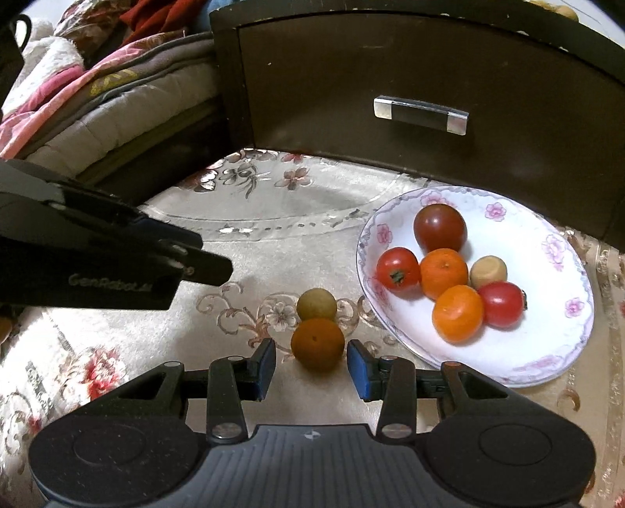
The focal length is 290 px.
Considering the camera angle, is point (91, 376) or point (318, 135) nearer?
point (91, 376)

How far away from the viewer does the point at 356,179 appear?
0.955 feet

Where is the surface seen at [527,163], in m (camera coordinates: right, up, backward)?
(0.197, 0.103, -0.199)

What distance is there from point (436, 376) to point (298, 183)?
10.39 inches

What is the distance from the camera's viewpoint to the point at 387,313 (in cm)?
15.6

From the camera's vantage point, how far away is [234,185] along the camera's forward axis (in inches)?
12.54

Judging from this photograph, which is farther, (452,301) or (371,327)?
(371,327)

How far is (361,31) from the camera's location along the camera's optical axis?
0.643ft

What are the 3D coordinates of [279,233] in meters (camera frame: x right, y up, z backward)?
(-0.031, 0.038, -0.255)

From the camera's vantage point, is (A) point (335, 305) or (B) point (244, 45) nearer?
(A) point (335, 305)

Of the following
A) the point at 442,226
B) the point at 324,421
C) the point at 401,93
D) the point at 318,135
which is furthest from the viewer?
the point at 318,135

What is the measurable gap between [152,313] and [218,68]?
0.32m

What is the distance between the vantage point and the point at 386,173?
287 mm

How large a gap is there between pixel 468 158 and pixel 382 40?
0.455 ft

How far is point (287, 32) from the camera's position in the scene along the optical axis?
227 mm

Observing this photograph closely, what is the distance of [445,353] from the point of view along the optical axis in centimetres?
14.9

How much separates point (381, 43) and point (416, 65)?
0.126 ft

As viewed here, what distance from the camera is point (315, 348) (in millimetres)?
148

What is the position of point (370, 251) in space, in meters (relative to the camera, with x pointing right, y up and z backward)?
(0.038, 0.017, -0.192)

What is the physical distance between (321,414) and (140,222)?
0.489 ft

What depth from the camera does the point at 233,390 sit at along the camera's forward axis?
7.3 centimetres

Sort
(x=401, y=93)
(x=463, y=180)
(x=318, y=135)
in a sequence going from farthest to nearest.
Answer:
(x=318, y=135) → (x=463, y=180) → (x=401, y=93)

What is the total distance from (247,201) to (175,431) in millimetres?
270
